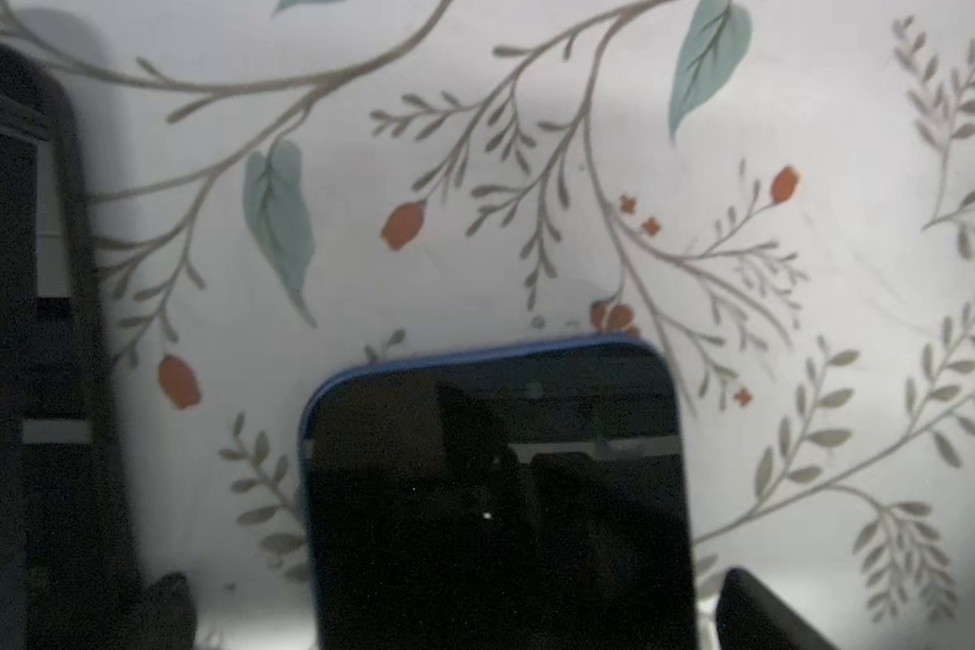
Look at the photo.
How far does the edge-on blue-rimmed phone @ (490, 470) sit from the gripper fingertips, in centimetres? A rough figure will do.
2 centimetres.

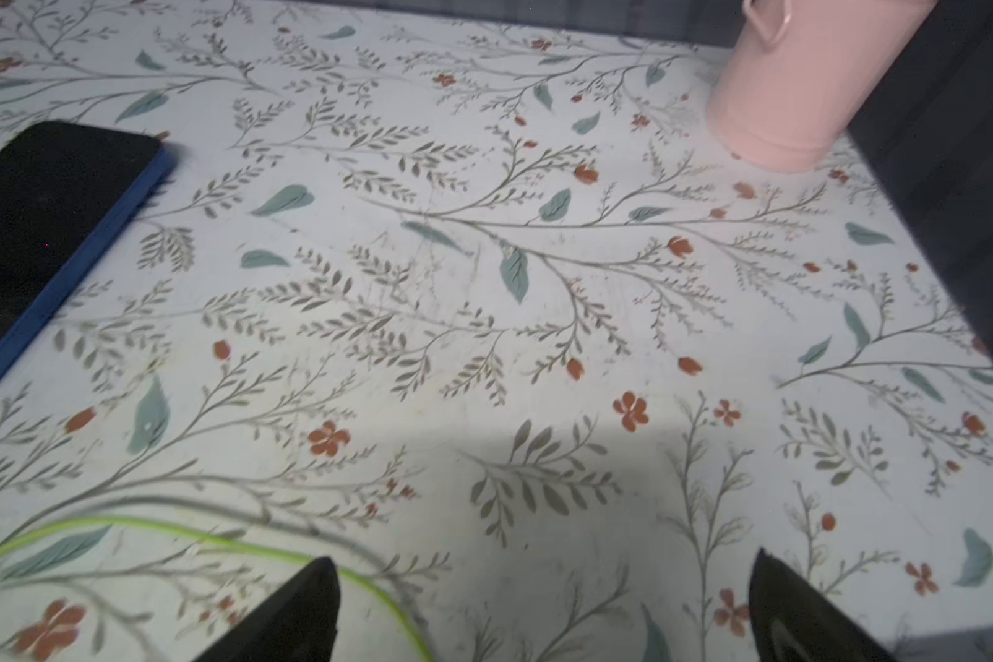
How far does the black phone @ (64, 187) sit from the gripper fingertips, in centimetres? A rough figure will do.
28 centimetres.

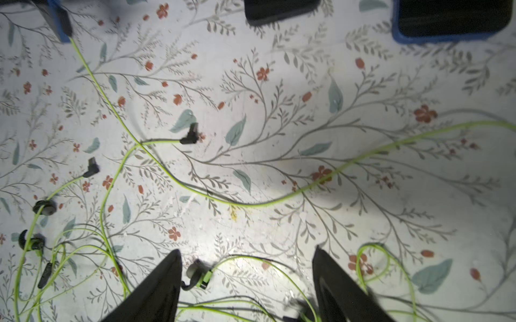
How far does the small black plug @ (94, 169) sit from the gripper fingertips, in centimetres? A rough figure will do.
23 centimetres.

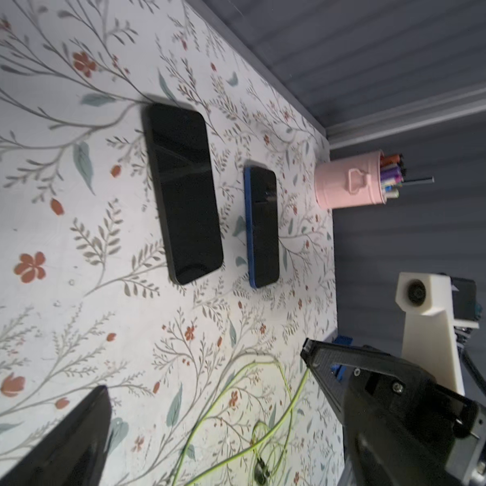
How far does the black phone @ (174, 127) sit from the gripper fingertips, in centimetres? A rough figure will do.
21 centimetres.

